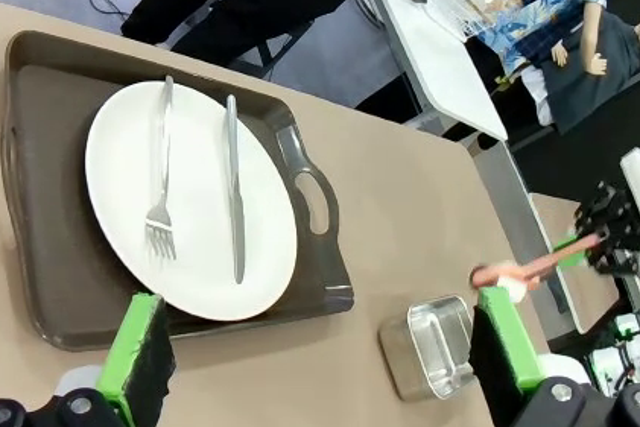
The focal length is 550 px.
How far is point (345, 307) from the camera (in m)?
0.610
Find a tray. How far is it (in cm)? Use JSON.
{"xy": [60, 79], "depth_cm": 48.3}
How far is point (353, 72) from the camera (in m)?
2.886
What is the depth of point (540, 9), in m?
1.927
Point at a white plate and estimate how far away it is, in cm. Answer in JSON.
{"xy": [195, 281], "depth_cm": 48.4}
